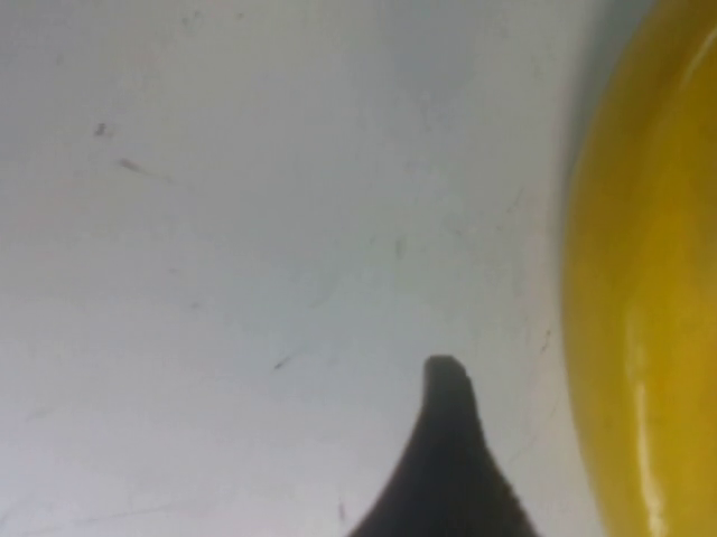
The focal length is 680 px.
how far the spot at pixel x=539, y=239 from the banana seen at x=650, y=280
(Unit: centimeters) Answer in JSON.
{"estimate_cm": 3.4}
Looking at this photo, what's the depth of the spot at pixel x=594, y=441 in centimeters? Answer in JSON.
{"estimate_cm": 17.9}
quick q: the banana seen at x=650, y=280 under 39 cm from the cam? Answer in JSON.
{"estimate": true}
